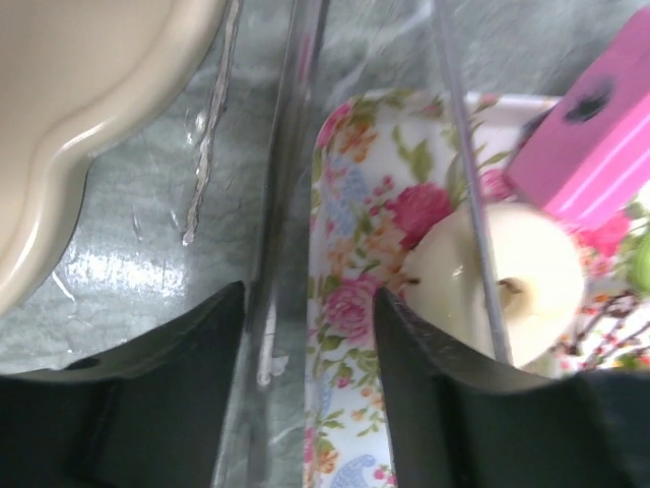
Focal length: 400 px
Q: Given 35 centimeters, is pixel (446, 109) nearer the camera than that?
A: yes
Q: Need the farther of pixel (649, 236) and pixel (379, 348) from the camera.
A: pixel (649, 236)
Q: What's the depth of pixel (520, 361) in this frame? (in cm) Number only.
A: 15.5
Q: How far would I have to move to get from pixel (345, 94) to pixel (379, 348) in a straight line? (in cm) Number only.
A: 9.2
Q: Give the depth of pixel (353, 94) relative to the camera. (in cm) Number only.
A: 14.7
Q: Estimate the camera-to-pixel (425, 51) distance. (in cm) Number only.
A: 14.7
